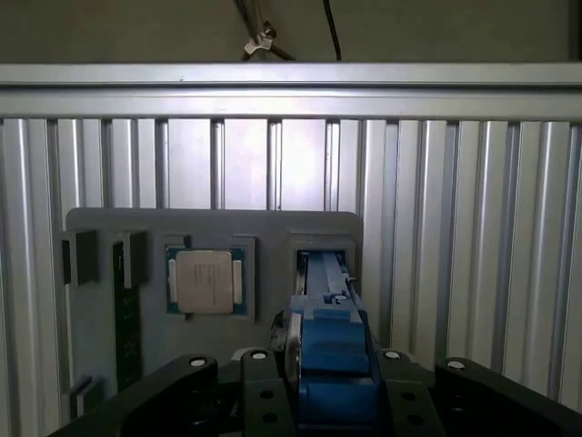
Input: does the disk at (332, 350) sit further than 0.2 m away from the lens
Reply YES or NO.
Output: NO
Input: which is deeper pixel (493, 383) or the small square silver chip at (205, 279)
Output: The farther one is the small square silver chip at (205, 279).
Input: How much distance separates the camera from pixel (417, 15)?
Output: 0.98 m, roughly.
Input: If you stretched a string from the small square silver chip at (205, 279) straight to the disk at (332, 350), how long would it be?
Output: Around 0.15 m.
Input: Relative to the camera, is pixel (102, 50) nearer than pixel (125, 243)? Reply YES or NO.
Output: NO
Input: Would you say pixel (191, 245) is behind pixel (382, 382), depth-wise, from the camera's view? Reply YES or NO.
Output: YES
Input: Can you tell how far pixel (336, 246) is from the camera?
Output: I'd say 0.22 m.
